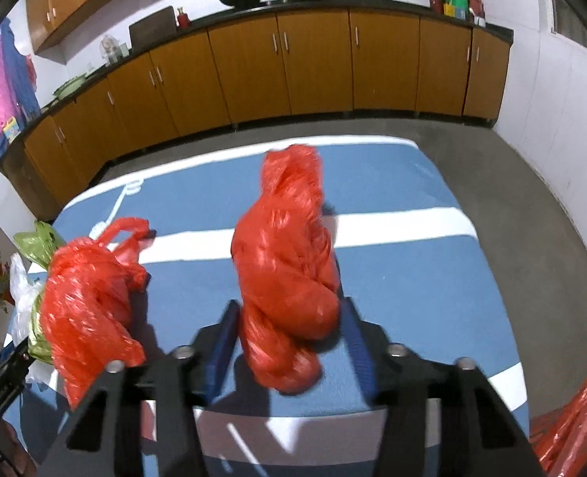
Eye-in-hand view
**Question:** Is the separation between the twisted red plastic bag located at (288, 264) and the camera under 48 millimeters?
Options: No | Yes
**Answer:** No

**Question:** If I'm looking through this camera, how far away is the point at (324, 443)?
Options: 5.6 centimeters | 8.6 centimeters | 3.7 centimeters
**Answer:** 8.6 centimeters

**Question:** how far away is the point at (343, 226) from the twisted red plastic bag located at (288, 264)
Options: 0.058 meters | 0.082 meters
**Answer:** 0.082 meters

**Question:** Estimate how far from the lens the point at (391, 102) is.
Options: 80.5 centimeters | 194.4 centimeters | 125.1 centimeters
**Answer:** 125.1 centimeters

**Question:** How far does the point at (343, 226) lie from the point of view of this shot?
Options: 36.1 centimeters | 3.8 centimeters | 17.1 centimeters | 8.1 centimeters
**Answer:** 17.1 centimeters

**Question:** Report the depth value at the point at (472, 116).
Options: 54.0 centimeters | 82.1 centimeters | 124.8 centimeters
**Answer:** 124.8 centimeters

